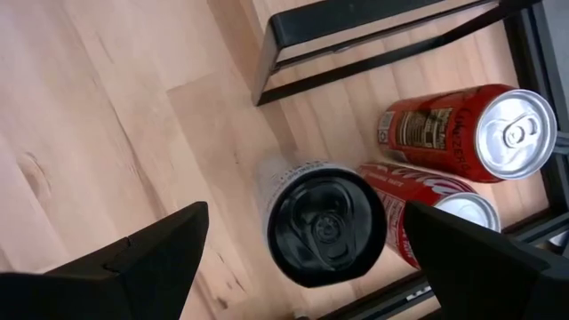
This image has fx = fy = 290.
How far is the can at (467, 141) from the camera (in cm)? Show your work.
Physical size ~ 5.8 cm
Edge pixels: (467, 89), (467, 178)
Size in the image = 178 - 89 = 89 px
Distance = focal length * physical size / size in the image = 290 * 5.8 / 89 = 18.9 cm
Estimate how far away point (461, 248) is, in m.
0.08
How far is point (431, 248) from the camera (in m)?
0.09
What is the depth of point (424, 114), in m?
0.21
